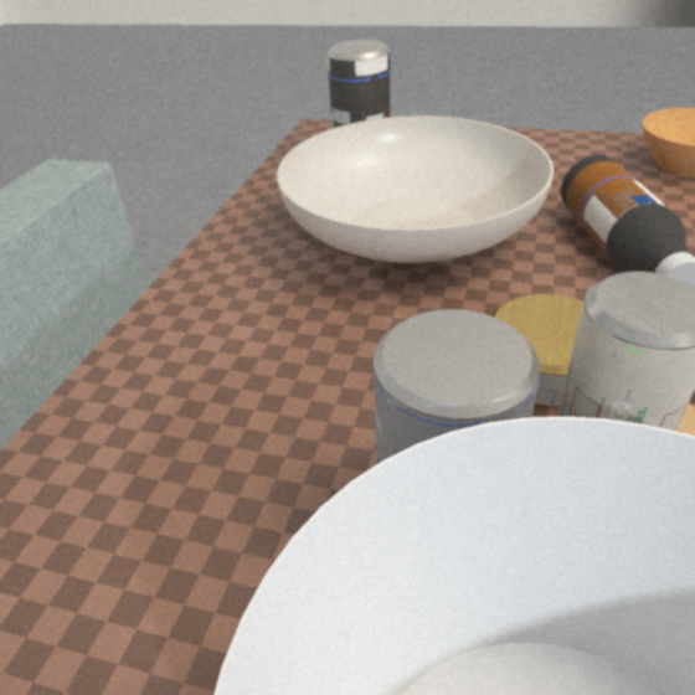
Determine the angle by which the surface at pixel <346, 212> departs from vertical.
66°.
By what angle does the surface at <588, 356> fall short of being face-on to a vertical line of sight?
90°.
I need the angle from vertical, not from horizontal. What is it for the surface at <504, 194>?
56°.
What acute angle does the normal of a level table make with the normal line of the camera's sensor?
51°.
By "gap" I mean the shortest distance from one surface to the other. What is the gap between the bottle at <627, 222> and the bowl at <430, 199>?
2.8 centimeters.
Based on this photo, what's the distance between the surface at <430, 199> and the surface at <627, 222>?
20.2 centimeters.
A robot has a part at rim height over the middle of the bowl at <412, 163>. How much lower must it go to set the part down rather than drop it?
6.0 centimeters.
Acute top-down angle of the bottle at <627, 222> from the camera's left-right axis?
84°.
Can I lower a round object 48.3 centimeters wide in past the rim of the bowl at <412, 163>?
No.
